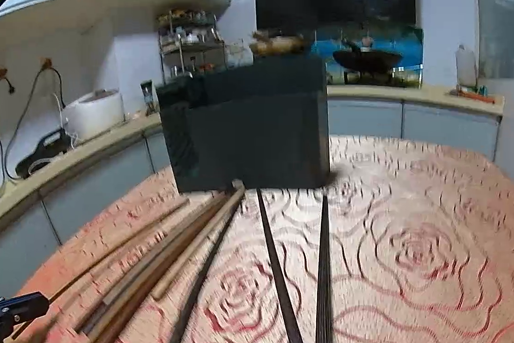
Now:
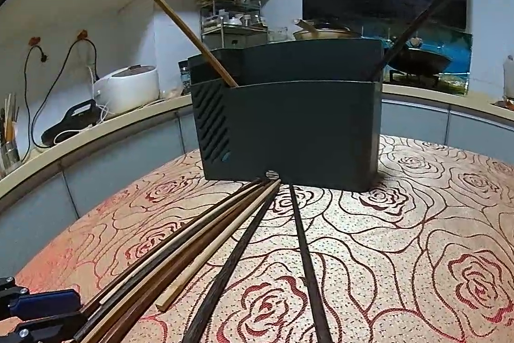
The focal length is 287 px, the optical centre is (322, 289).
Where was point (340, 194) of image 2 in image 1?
[297, 192]
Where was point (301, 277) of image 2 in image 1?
[266, 261]
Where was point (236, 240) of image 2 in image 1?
[211, 239]
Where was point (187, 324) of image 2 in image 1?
[179, 306]
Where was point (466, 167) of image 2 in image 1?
[414, 156]
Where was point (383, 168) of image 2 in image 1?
[335, 166]
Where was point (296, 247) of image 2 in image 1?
[262, 239]
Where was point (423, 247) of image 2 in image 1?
[368, 227]
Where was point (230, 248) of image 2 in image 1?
[207, 246]
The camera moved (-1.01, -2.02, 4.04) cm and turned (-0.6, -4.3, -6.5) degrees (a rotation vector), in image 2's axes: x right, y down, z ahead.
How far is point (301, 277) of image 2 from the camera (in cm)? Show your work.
Match in image 1: (266, 261)
Lens distortion: small
Corrected for the turn = (266, 261) rotated by (0.6, 4.3, 6.5) degrees = (292, 253)
Disparity in y = 253 − 277 = -24 px
Pixels from centre = 253 − 289 = -36 px
Depth = (focal length × move down − pixels from centre × move ahead) ÷ disparity = (287 × (-2.02) − (-36) × 4.04) ÷ (-24) = (-579.74 − (-145.44)) ÷ (-24) = -434.3 ÷ (-24) = 18.1 cm
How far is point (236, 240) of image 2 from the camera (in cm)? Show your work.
Match in image 1: (211, 239)
Lens distortion: too large to triangulate
Estimated depth ≈ 21.0 cm
